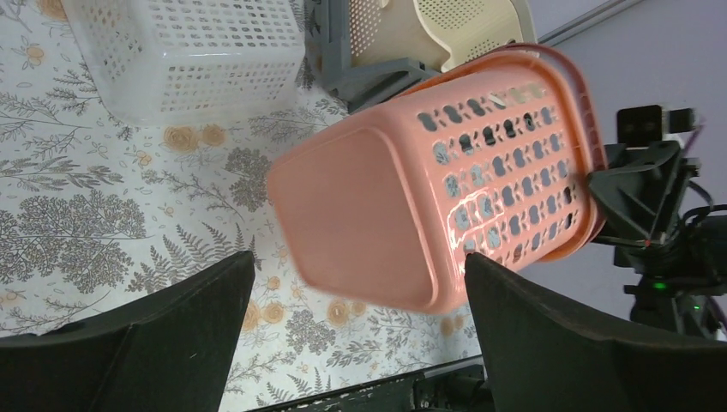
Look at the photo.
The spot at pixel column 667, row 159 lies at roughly 31.7 cm from the camera.
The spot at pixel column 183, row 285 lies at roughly 10.3 cm from the camera.
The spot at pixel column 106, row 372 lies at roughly 6.4 cm from the camera.
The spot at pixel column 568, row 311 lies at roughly 8.6 cm from the camera.
